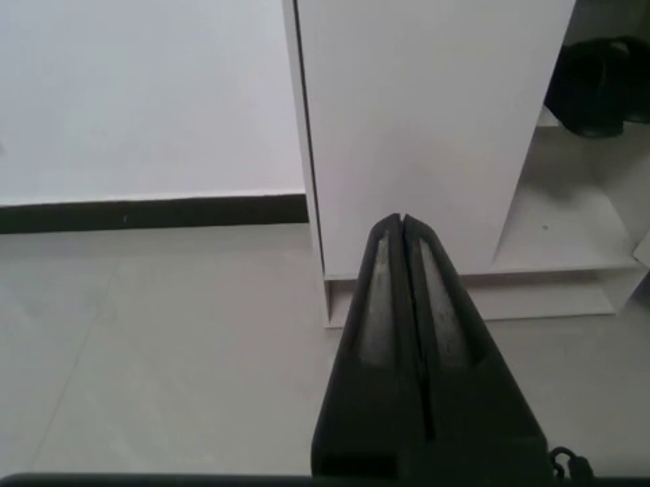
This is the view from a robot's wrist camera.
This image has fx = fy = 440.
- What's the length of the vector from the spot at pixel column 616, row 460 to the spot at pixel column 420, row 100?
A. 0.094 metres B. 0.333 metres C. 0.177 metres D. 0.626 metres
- D
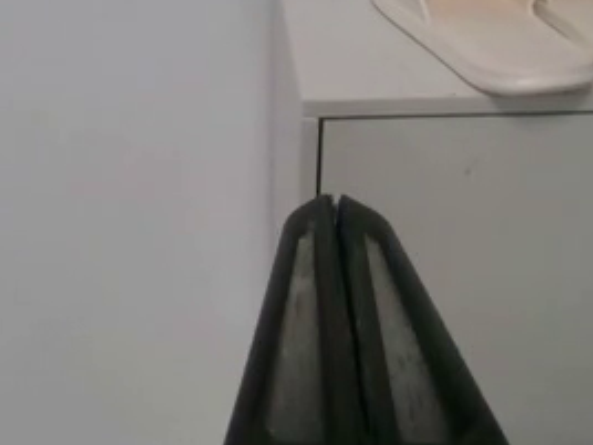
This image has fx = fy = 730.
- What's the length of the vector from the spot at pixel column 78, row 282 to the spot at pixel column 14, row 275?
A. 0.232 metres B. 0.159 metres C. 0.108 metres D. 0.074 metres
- D
